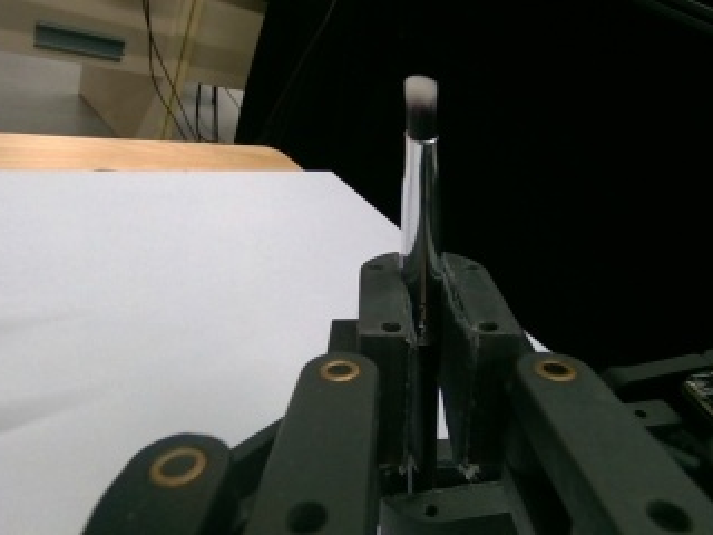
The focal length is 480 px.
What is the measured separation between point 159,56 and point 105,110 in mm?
467

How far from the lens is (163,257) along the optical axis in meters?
0.342

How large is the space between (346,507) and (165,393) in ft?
0.758

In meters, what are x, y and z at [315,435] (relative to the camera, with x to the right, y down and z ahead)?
(-0.005, 0.020, 0.059)

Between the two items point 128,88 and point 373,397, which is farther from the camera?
point 128,88

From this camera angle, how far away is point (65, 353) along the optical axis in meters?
0.248

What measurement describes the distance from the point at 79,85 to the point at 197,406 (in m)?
2.057

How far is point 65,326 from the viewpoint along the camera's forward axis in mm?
261

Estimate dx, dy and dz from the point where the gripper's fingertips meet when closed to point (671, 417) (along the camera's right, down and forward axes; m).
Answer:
(0.079, 0.038, 0.026)

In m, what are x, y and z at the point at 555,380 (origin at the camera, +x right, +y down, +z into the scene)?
(0.028, 0.016, 0.067)

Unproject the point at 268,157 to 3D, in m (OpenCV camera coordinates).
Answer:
(-0.111, -0.140, 0.615)

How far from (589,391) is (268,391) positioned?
240 mm

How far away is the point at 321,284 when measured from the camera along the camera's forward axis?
0.395 meters

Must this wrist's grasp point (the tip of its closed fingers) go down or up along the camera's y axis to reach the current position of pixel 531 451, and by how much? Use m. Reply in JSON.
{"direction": "down", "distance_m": 0.020}

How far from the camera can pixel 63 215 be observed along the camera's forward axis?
333 millimetres

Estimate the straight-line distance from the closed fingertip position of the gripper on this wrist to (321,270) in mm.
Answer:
303

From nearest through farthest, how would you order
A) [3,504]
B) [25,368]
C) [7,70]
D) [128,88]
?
[3,504] → [25,368] → [128,88] → [7,70]

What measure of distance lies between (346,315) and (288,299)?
46 mm

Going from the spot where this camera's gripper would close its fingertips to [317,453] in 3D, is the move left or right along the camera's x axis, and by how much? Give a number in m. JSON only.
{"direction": "left", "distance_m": 0.018}

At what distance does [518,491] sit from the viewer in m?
0.069

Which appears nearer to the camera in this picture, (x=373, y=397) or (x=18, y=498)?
(x=373, y=397)

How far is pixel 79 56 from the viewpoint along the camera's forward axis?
1306 mm

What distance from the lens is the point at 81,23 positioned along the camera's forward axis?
4.124 ft

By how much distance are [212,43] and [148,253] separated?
1.419 metres

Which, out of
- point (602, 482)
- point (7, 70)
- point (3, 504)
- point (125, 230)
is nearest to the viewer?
point (602, 482)

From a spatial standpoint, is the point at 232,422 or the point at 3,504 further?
the point at 232,422

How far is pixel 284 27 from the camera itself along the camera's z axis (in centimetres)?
133.7
